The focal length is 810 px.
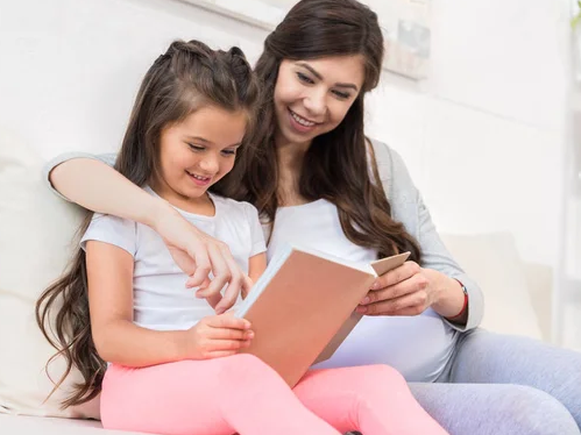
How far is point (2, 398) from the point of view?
1176 mm

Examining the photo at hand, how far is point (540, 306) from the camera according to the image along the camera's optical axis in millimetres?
2301

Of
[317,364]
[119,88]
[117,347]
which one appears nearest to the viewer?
[117,347]

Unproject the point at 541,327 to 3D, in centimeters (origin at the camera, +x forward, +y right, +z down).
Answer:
(230, 71, 31)

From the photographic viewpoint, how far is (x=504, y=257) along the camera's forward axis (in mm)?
2058

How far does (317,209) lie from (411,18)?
0.88 meters

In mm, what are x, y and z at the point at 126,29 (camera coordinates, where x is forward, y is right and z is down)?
(1650, -336, -384)

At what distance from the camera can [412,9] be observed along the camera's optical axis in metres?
2.23

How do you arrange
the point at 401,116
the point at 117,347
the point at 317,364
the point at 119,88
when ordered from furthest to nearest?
the point at 401,116 → the point at 119,88 → the point at 317,364 → the point at 117,347

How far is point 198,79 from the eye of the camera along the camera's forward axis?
1.30 m

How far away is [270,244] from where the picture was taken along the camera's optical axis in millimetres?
1524

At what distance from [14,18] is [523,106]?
169cm

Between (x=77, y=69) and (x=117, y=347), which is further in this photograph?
(x=77, y=69)

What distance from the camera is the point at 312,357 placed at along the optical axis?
1.13m

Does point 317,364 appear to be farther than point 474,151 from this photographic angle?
No

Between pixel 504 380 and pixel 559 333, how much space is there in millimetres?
1402

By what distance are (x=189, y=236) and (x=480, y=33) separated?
1.67 m

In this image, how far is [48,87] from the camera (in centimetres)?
153

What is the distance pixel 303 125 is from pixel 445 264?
386 mm

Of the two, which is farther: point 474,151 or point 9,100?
point 474,151

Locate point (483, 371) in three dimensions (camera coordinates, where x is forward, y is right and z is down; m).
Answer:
(1.38, 0.33, 0.26)

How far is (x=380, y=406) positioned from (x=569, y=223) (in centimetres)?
186

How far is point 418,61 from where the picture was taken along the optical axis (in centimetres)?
223
